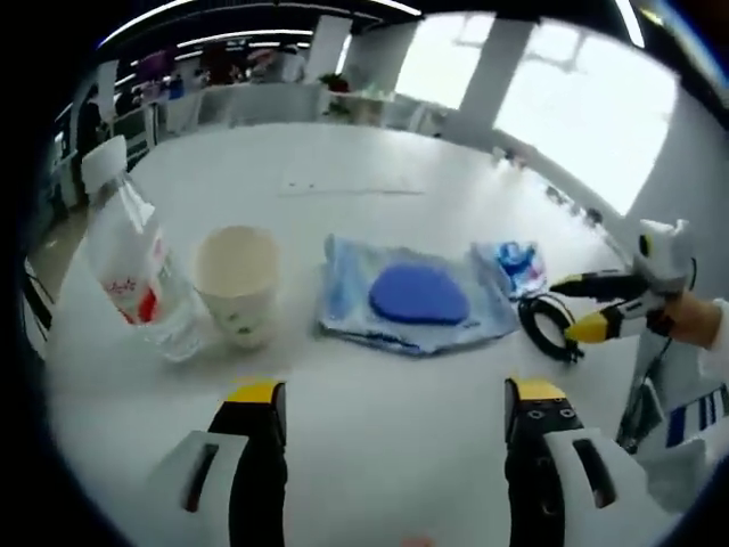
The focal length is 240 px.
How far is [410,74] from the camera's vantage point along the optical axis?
290.8 centimetres

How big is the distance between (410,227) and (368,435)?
29.4cm

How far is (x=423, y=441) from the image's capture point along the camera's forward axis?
160mm

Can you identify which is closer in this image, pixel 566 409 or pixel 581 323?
pixel 566 409

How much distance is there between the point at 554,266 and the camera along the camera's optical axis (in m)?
0.429

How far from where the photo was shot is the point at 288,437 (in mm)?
138

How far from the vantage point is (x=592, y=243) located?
71.6 centimetres

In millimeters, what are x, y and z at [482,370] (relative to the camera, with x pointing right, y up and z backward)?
(96, -92, -220)

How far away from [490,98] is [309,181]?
287.9cm

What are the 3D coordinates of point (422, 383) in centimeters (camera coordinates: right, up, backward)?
(3.0, -9.0, -19.7)

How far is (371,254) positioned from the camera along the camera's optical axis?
0.272m

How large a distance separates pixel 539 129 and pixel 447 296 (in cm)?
261.6

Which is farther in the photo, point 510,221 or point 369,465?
point 510,221

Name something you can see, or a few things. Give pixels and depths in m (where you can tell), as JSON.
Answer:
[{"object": "white table", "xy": [376, 172], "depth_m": 0.496}, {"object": "black cable coil", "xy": [551, 328]}, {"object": "small blue packet", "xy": [514, 260], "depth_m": 0.332}, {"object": "cream paper cup", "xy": [238, 279], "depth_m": 0.146}, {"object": "dark blue disc", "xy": [416, 298], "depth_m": 0.249}, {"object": "clear water bottle", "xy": [128, 279]}]

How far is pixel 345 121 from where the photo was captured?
302.6 cm

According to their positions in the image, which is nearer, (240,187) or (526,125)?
(240,187)

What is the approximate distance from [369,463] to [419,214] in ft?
1.202

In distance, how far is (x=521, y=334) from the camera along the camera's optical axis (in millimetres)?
267
